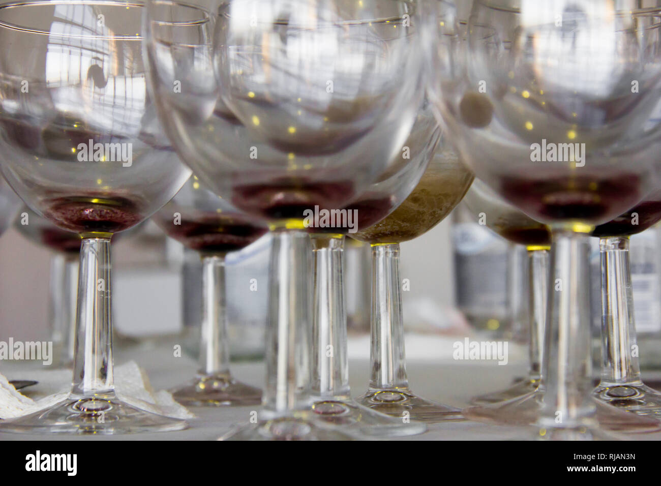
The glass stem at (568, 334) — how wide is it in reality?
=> The real width of the glass stem at (568, 334) is roughly 12 mm.
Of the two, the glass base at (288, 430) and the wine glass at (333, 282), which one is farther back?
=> Comparing the wine glass at (333, 282) and the glass base at (288, 430), the more distant object is the wine glass.
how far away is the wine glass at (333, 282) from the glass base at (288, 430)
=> The distance of the glass base at (288, 430) from the wine glass at (333, 282) is about 98 mm.
